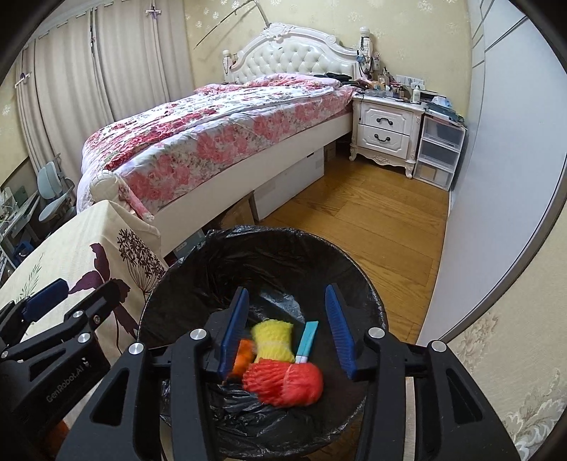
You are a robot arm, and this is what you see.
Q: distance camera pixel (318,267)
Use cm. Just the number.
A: 27.3
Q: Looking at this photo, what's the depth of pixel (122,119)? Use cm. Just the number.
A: 179.8
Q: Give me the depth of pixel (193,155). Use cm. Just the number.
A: 64.6
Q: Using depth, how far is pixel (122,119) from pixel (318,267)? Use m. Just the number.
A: 2.976
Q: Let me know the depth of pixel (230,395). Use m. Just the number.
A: 0.194
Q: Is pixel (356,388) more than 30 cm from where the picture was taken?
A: no
